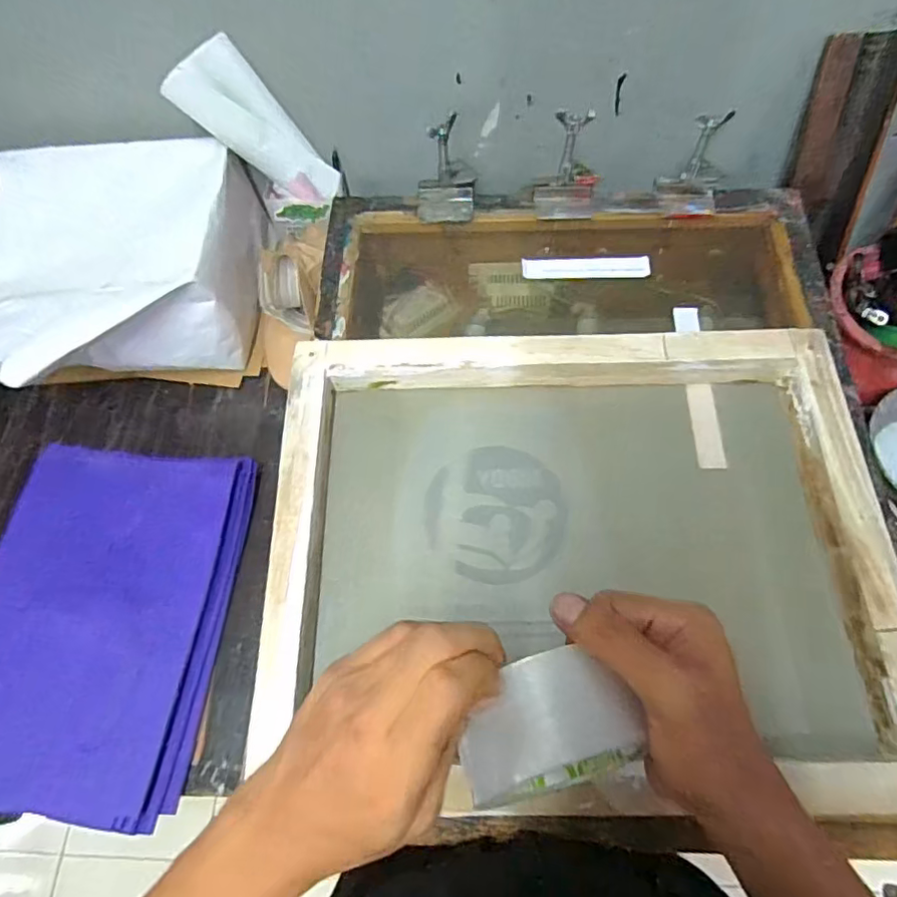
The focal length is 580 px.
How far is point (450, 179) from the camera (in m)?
0.571
